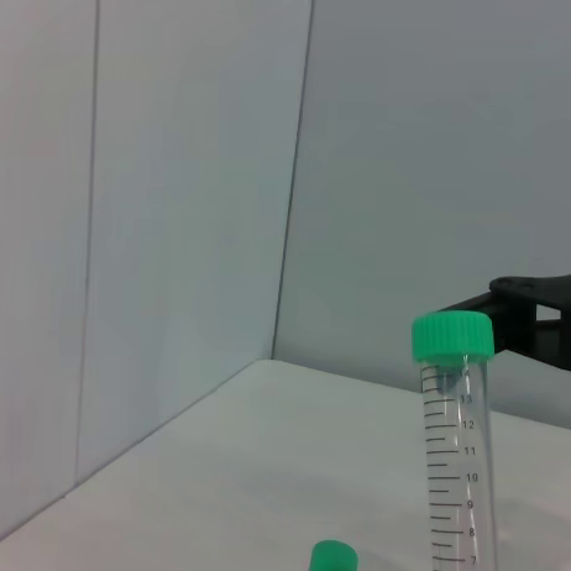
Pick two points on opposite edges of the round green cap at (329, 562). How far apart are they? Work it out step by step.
Physical span ≈ 2.0 cm
Endpoints: (310, 560), (356, 567)
Apparent span = √((356 - 310)² + (567 - 560)²) = 47 px
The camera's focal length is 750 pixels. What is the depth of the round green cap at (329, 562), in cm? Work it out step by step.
Depth = focal length × physical span / apparent span = 750 × 2.0 / 47 = 31.9 cm
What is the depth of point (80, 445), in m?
0.570
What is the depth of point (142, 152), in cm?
57.0
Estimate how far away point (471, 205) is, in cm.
82.7
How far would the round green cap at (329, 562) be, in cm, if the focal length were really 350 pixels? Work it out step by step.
Depth = focal length × physical span / apparent span = 350 × 2.0 / 47 = 14.9 cm
